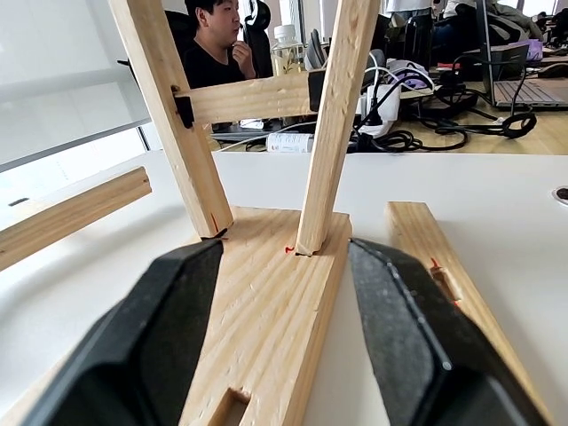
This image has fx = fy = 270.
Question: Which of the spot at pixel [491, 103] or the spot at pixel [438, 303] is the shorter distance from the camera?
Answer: Closer: the spot at pixel [438, 303]

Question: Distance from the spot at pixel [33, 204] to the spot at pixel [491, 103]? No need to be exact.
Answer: I'd say 34 inches.

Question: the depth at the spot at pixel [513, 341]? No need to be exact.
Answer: Around 6 inches.

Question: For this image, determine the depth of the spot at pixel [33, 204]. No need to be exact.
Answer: 11 inches or so.

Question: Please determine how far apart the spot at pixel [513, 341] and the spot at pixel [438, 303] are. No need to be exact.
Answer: Best guess: 6 inches.

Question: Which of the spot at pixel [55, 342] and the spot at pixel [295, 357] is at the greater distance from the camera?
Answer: Probably the spot at pixel [55, 342].

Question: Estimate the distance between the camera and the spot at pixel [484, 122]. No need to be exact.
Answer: It's about 21 inches away.

